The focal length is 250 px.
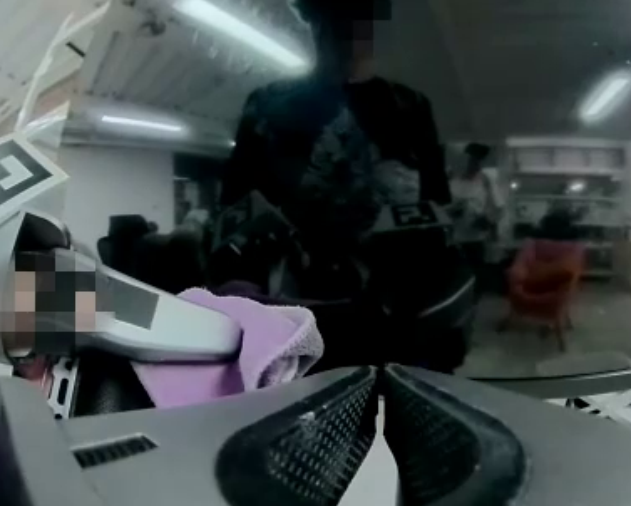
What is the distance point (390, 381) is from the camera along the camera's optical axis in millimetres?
96

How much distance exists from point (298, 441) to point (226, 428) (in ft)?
0.078

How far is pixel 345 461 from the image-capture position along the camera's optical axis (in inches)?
3.31

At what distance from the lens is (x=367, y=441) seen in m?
0.094

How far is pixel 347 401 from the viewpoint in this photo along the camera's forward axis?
85 millimetres

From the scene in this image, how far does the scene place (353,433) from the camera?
8.8cm

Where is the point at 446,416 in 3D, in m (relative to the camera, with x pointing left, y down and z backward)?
(-0.037, 0.051, -0.063)

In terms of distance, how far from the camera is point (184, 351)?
116 mm

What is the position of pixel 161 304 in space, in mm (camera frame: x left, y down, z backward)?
(75, 25, -119)

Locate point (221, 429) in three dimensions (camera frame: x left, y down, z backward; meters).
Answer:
(0.025, 0.044, -0.058)

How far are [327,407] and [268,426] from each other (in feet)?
0.068

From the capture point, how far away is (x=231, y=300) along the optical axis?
0.551 ft

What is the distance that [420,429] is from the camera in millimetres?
76

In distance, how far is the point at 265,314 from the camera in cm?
14.8
